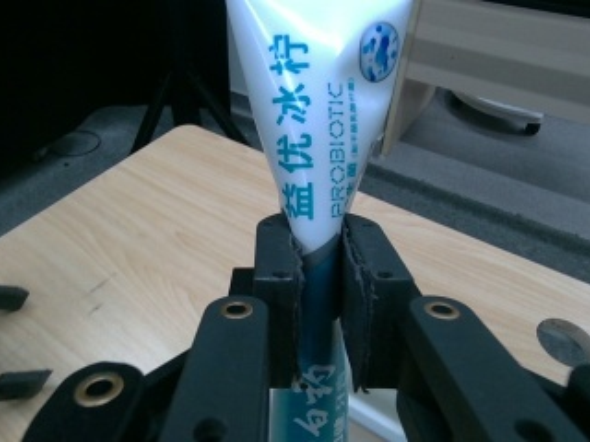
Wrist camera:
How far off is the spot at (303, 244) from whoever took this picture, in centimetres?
9.2

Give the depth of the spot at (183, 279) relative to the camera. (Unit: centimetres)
40.9

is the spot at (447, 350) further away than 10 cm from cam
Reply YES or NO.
NO

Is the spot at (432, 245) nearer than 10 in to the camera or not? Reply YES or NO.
NO

